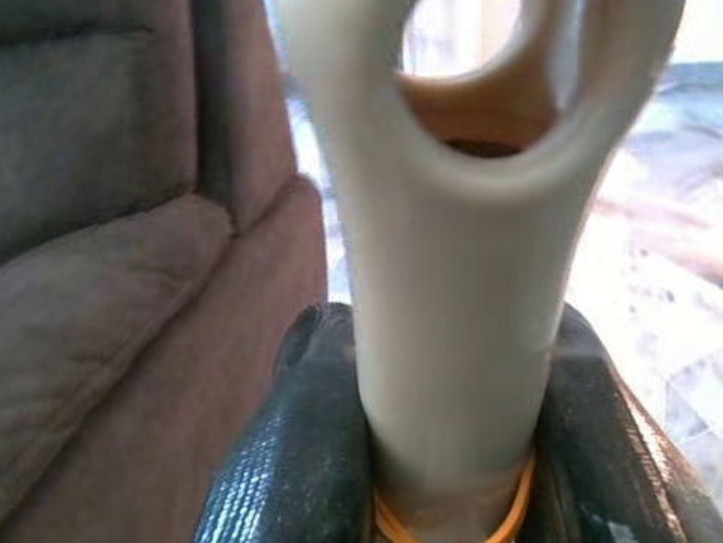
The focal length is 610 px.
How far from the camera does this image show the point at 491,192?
0.06 metres

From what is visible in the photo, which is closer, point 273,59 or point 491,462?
point 491,462

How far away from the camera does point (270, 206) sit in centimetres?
83.7

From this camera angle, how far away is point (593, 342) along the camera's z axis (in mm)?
77

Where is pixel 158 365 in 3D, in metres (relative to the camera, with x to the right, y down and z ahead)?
(-0.194, 0.090, 0.590)

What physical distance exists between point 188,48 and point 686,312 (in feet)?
3.47

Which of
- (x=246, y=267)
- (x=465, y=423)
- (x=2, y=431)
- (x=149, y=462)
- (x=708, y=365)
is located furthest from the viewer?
(x=708, y=365)

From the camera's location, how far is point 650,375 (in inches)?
42.74

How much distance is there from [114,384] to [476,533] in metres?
0.52

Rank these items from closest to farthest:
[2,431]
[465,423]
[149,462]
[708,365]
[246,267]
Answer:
[465,423]
[2,431]
[149,462]
[246,267]
[708,365]

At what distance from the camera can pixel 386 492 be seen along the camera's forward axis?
0.07 metres

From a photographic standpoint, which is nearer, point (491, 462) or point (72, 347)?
point (491, 462)

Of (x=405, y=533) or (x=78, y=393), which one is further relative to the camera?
(x=78, y=393)

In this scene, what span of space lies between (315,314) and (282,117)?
0.80 m

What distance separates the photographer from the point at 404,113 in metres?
0.06

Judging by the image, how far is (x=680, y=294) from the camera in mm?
1258

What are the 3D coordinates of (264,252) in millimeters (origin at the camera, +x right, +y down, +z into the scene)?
(-125, -24, 803)

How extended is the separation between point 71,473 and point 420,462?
0.50 metres

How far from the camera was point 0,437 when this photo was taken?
0.44m

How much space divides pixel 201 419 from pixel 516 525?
0.64 m

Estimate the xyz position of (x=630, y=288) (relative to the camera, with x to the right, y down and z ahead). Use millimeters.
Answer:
(585, 37, 1298)

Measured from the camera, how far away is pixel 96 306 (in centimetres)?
54.7

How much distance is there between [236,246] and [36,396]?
32.6cm
